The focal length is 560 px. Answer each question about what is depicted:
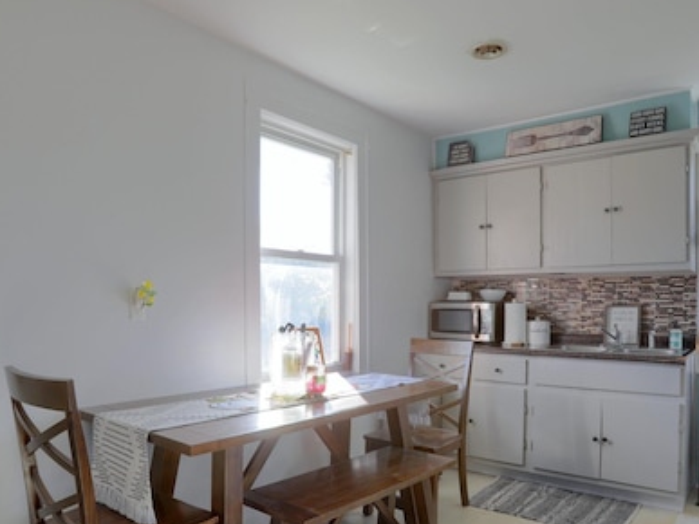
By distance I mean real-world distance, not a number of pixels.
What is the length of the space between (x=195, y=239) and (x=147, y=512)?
4.25 ft

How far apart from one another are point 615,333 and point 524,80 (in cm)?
178

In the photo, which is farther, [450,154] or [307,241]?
[450,154]

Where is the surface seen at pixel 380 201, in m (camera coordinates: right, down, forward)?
(0.22, -0.41, 3.87)

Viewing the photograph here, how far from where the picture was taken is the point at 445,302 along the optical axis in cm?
423

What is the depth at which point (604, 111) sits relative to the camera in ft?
12.2

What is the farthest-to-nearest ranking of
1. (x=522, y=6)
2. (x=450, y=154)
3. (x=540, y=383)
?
(x=450, y=154) → (x=540, y=383) → (x=522, y=6)

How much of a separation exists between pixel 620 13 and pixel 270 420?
2.34 metres

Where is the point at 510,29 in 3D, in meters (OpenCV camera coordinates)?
(0.77, -1.10, 2.73)

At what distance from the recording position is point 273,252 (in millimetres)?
3185

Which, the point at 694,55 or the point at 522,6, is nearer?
the point at 522,6

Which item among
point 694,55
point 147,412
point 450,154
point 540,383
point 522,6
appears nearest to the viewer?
point 147,412

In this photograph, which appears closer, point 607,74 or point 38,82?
point 38,82

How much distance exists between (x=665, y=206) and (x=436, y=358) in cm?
171

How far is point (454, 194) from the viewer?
169 inches

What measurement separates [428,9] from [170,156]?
4.37 feet

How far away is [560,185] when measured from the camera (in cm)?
380

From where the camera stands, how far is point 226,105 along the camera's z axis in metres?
2.89

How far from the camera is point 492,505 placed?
3182 millimetres

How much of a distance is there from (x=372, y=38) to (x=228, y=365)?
5.79 feet

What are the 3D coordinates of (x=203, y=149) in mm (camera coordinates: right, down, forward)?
(-697, -532, 2755)

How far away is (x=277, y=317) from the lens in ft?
10.6

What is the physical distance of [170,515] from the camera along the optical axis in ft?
6.14
